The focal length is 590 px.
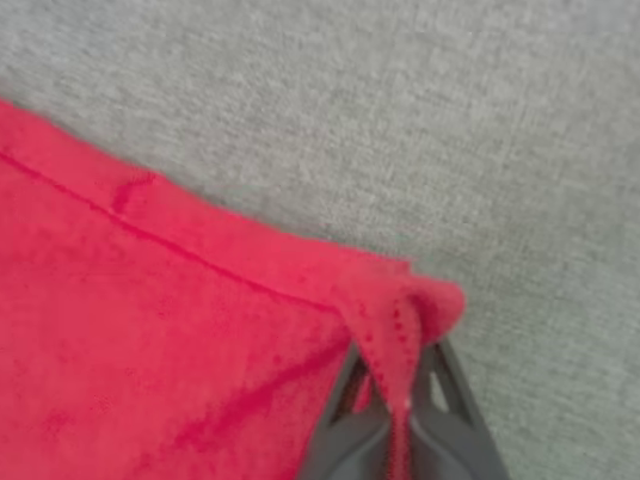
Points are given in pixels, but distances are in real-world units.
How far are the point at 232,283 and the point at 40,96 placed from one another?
0.061 meters

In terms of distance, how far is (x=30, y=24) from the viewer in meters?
0.145

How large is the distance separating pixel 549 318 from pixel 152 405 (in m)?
0.091

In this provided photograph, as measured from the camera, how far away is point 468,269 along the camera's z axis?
0.129 meters

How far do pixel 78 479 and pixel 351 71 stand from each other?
0.361 feet

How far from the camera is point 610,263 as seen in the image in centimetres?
12.7

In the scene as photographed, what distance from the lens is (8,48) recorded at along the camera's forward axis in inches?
5.68

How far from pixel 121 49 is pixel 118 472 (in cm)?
9.5

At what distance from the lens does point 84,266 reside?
0.447ft

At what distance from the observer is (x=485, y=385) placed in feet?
0.413

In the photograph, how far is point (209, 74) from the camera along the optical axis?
13.9cm

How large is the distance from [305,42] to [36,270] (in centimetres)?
7.9

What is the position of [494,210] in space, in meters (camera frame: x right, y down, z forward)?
(0.039, -0.007, 0.130)

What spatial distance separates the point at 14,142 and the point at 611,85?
0.444ft

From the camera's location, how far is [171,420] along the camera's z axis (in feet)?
0.425

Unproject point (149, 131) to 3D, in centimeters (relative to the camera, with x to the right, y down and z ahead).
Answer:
(-3.8, -2.4, 13.9)

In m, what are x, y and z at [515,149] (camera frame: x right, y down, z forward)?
(0.044, -0.021, 0.132)

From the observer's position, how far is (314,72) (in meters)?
0.137
